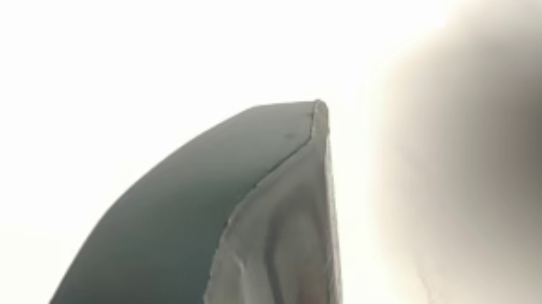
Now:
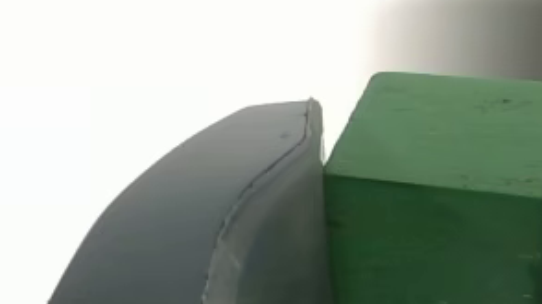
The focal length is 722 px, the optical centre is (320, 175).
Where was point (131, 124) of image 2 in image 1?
[91, 67]
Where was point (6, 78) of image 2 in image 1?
out of view
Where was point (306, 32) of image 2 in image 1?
out of view
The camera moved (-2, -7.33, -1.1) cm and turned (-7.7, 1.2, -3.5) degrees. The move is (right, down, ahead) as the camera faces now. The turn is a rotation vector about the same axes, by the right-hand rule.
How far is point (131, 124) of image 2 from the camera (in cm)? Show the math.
Same point in image 1: (91, 67)
Lens distortion: small
Without the rotation = (91, 67) rotated by (7.7, -1.2, 3.5) degrees = (77, -51)
Parallax in y = -51 - 124 = -175 px
Pixels from centre = -51 - 175 = -226 px
Depth = (focal length * move down - pixels from centre * move ahead) / parallax = (722 * (-7.33) - (-226) * (-1.1)) / (-175) = (-5292.26 - 248.6) / (-175) = -5540.86 / (-175) = 31.7 cm
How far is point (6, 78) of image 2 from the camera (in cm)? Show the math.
Same point in image 1: out of view, so can't triangulate
Depth ~ 31.8 cm
